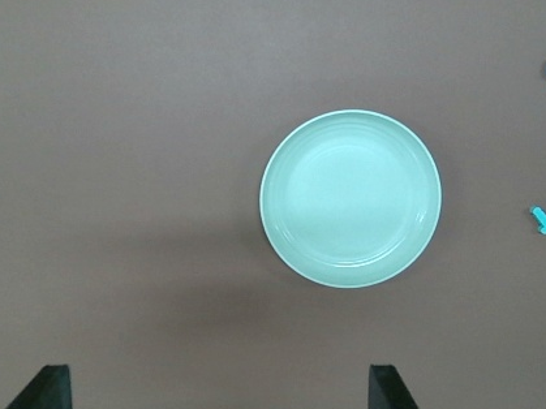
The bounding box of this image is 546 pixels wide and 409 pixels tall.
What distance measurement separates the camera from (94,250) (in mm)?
582

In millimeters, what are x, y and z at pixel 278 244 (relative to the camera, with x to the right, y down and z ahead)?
(5, 43, 562)

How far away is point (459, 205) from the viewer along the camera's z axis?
58.4 centimetres

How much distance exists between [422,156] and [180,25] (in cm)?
30.0

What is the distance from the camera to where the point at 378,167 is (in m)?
0.569

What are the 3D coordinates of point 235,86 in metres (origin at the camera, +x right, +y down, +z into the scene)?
(-0.042, -0.131, 0.554)

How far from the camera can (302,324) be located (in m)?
0.604

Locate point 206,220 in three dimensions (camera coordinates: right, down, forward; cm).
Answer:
(-7.7, 1.8, 58.0)

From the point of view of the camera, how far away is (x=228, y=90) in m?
0.555

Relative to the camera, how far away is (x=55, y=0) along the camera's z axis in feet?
1.744

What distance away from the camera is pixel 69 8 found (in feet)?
1.750

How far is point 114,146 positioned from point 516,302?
501 mm

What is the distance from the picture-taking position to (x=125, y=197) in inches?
22.52

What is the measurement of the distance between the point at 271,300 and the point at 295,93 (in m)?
0.240

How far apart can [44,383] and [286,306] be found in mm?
476

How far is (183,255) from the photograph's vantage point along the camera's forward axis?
1.922 ft

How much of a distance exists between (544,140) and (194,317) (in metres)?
0.447

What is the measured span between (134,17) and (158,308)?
1.089 ft
